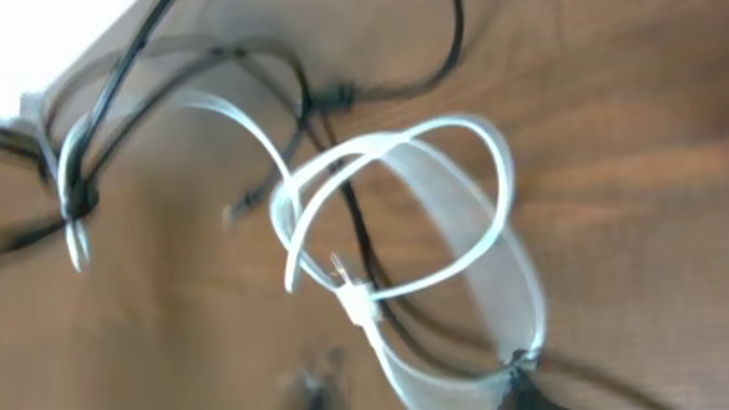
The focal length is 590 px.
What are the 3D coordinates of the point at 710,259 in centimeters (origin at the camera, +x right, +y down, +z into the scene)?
(12.3, 1.9, 19.9)

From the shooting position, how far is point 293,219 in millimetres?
379

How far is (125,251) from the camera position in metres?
0.55

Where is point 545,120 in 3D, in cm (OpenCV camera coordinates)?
(8.1, -3.8, 25.7)

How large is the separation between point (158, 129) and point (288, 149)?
0.684 ft

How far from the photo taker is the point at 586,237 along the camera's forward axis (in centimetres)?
23.4

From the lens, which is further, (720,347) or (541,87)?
(541,87)

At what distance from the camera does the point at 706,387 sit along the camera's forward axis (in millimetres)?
192

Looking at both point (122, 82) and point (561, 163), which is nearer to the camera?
point (561, 163)

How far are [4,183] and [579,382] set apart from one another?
0.91 meters

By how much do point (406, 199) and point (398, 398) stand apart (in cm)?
10.2

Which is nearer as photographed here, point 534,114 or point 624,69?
point 624,69

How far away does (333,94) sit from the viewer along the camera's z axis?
371 mm

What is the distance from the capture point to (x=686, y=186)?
0.685 feet

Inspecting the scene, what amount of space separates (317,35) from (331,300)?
0.582 feet

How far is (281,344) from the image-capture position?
1.201ft

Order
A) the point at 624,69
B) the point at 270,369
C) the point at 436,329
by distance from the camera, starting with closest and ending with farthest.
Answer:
the point at 624,69
the point at 436,329
the point at 270,369

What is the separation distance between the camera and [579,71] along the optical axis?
24.9 centimetres

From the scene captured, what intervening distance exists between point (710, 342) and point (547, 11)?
15.9cm

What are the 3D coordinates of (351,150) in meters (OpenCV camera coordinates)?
(-0.007, -0.032, 0.348)

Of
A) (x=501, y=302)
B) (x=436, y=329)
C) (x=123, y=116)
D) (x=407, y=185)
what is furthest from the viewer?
(x=123, y=116)

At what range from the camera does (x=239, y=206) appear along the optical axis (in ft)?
1.40

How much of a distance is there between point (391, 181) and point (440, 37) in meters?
0.08
